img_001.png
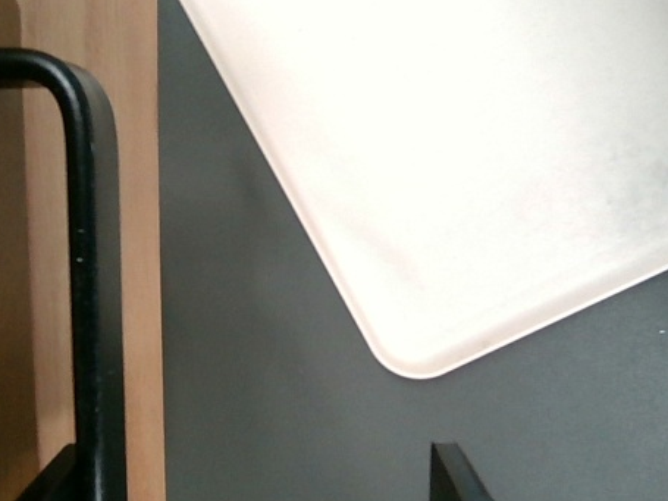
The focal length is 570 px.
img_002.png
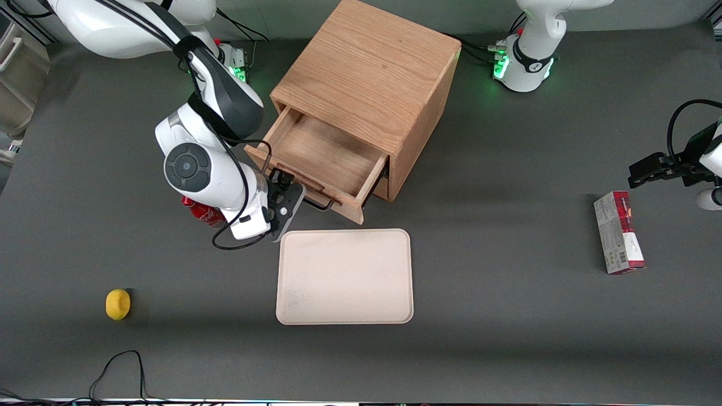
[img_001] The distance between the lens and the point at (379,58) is 0.379 metres.
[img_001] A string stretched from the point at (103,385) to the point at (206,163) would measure 0.295 metres.
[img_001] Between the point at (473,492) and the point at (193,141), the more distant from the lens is the point at (193,141).
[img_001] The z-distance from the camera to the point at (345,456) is 0.409 metres.
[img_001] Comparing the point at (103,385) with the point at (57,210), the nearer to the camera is the point at (103,385).
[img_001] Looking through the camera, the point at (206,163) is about 0.401 metres away.
